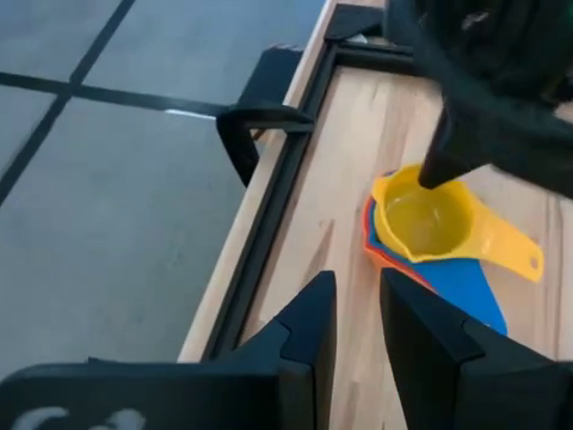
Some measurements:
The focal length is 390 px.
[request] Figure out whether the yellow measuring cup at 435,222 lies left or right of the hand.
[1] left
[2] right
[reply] [2] right
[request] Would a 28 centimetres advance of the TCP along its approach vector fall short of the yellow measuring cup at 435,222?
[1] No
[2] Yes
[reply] [1] No
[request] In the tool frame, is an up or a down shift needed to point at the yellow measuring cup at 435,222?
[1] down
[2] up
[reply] [1] down
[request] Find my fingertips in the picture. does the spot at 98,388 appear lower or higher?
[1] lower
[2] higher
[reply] [1] lower
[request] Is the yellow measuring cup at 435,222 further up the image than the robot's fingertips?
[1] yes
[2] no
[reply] [1] yes
